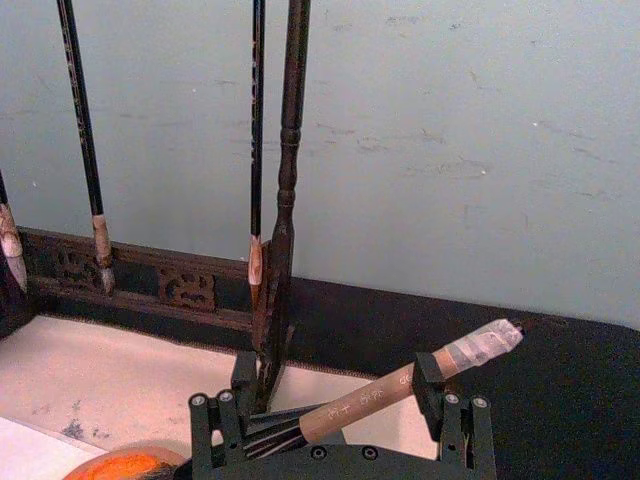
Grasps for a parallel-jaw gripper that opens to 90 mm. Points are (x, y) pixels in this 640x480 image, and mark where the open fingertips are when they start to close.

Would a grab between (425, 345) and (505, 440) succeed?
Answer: Yes

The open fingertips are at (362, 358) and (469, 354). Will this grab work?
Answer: No

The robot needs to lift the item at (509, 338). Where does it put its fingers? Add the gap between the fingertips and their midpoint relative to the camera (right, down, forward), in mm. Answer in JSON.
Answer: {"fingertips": [[390, 360], [540, 402]], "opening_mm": 63, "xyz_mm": [64, 62, 172]}

